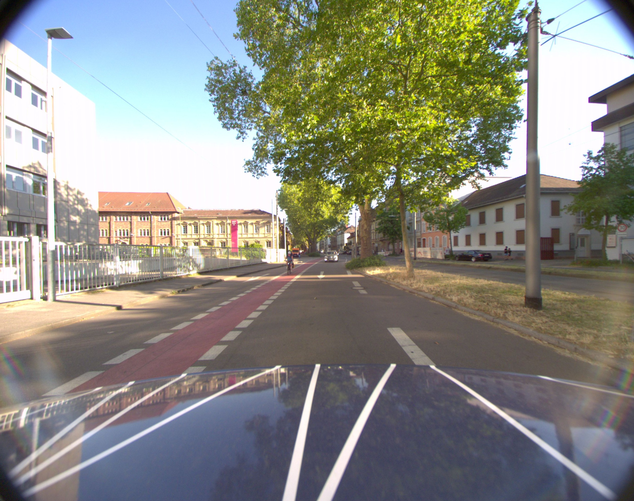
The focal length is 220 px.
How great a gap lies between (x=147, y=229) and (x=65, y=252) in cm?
5548

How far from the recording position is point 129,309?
7.16 m

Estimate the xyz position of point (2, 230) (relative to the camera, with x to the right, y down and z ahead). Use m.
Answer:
(-29.17, -2.11, 20.59)

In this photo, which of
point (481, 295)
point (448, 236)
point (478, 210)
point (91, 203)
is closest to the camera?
point (481, 295)

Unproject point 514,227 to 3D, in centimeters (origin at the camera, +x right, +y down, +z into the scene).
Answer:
(2515, -327, 2862)

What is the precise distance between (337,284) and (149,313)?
7.34 metres

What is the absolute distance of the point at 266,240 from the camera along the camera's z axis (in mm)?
55087

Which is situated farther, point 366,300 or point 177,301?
point 177,301

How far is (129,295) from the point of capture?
8985mm

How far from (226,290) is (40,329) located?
5.51 metres

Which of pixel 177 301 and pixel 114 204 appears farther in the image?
pixel 114 204

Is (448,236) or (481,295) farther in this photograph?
(448,236)

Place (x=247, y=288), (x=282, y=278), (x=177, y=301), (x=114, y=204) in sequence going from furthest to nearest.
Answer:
(x=114, y=204)
(x=282, y=278)
(x=247, y=288)
(x=177, y=301)

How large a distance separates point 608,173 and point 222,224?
192 feet

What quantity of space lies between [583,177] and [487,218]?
15.9 m

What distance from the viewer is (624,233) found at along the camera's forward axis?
19082 millimetres

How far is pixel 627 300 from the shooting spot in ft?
23.3

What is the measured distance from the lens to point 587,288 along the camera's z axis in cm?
899

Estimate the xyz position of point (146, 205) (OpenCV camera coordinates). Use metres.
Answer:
(-41.40, -11.35, 53.72)

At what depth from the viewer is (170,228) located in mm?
53365

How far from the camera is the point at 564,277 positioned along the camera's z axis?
39.0ft

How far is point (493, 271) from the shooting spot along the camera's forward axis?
1583 centimetres

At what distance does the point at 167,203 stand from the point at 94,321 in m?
59.7
